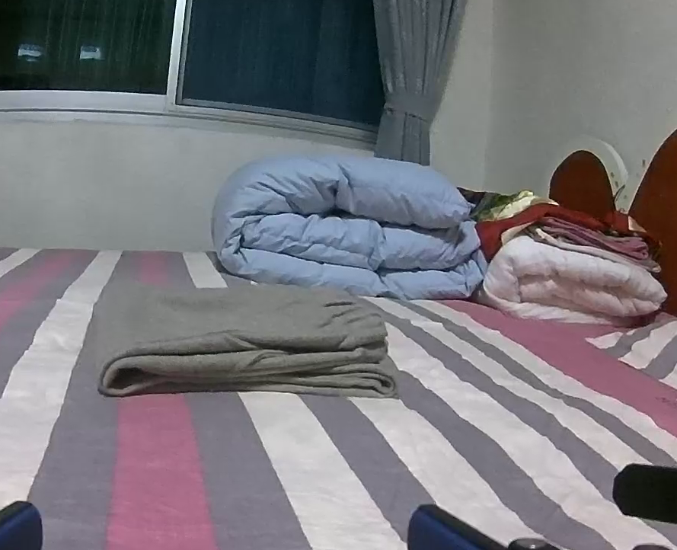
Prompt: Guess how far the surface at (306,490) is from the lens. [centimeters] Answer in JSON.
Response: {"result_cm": 32}

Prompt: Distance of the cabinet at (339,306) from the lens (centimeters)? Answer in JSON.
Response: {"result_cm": null}

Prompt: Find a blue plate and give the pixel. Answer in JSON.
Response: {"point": null}

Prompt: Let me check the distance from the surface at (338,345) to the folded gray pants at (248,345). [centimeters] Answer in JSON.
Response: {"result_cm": 10}

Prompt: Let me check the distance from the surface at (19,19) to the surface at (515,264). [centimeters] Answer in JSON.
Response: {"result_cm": 175}

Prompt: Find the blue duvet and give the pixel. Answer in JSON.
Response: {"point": [347, 238]}

